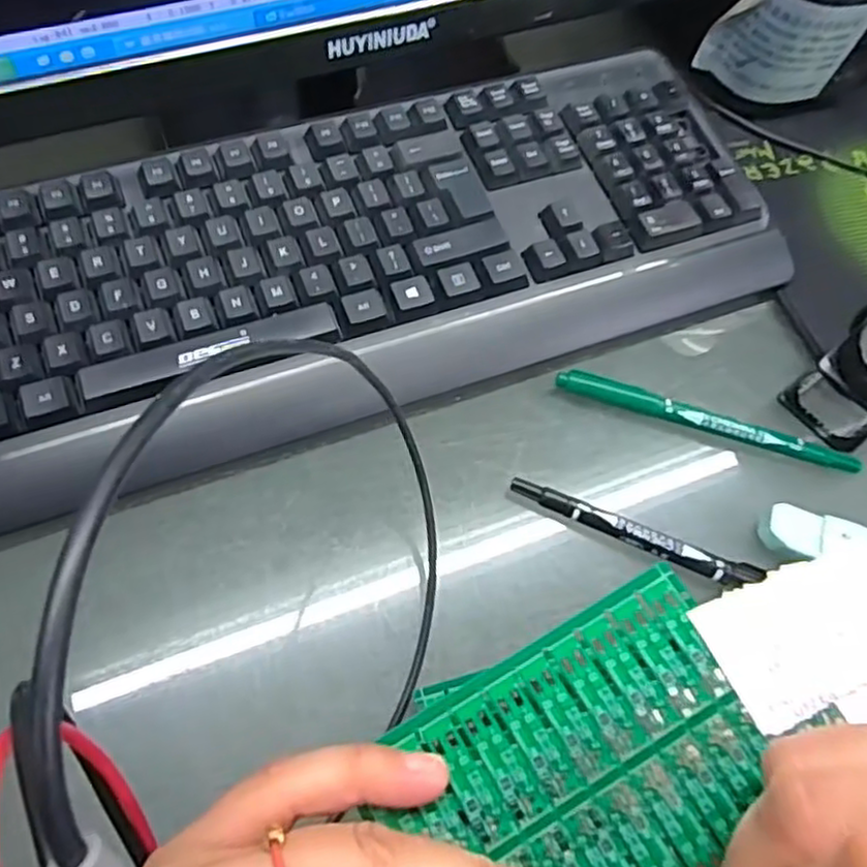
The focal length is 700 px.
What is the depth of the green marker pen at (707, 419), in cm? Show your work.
Edge pixels: (556, 376), (861, 467)
True span across the view ≈ 14.8 cm
Span in pixels = √((861 - 556)² + (467 - 376)²) = 318 px
Distance from the camera = focal length × true span / span in pixels = 700 × 14.8 / 318 = 32.6 cm
